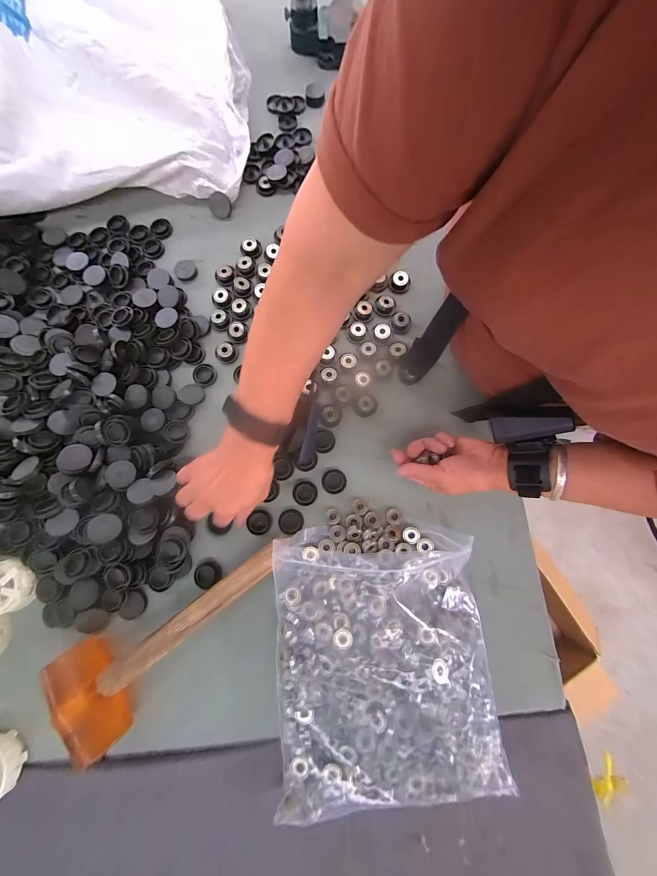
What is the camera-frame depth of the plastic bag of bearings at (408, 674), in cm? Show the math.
Opposite edges: (406, 522), (406, 806)
Physical span across the view: about 31.4 cm
Span in pixels = 806 - 522 = 284 px
Focal length: about 290 px
Depth = focal length * physical span / span in pixels = 290 * 31.4 / 284 = 32.1 cm
